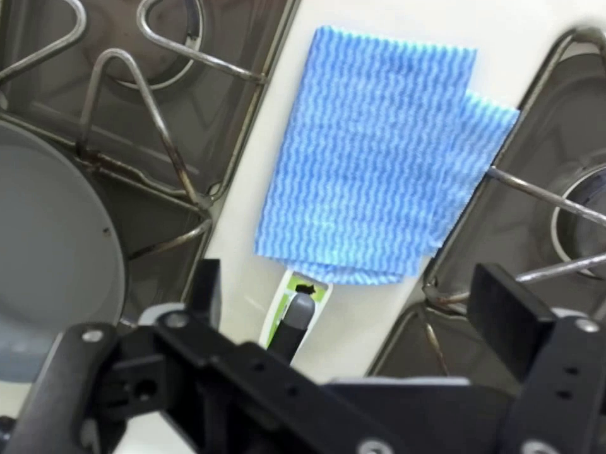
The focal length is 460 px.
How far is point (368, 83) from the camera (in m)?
0.33
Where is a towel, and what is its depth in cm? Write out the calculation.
Pixel: (367, 181)
Opposite edges: (353, 283), (423, 44)
Size in pixels = sqrt((423 - 353)^2 + (283 - 44)^2) = 249 px
Real size: about 17.8 cm
Distance from the camera = focal length * real size / size in pixels = 460 * 17.8 / 249 = 32.9 cm
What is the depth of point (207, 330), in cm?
11.2
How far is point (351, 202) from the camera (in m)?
0.35
